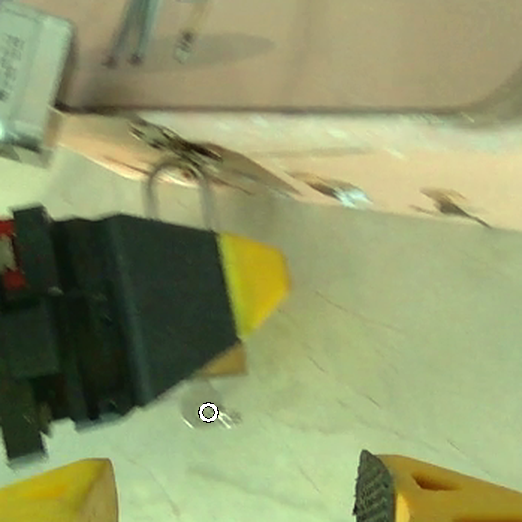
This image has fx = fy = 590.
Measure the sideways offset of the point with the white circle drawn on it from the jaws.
Left by 0.010 m.

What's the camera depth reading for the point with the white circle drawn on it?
0.248 m.

